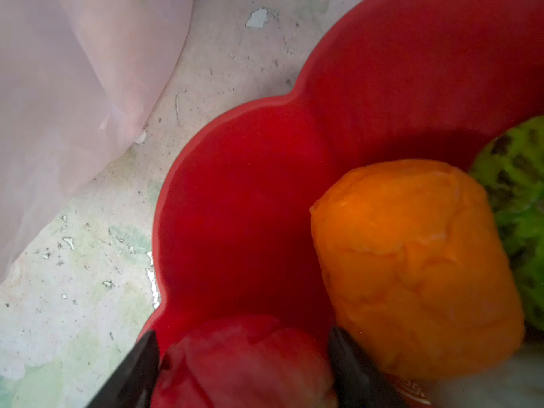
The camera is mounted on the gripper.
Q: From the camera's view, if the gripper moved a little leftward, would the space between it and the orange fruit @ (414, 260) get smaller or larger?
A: Larger.
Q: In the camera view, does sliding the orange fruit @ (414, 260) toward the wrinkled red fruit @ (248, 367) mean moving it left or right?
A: Left.
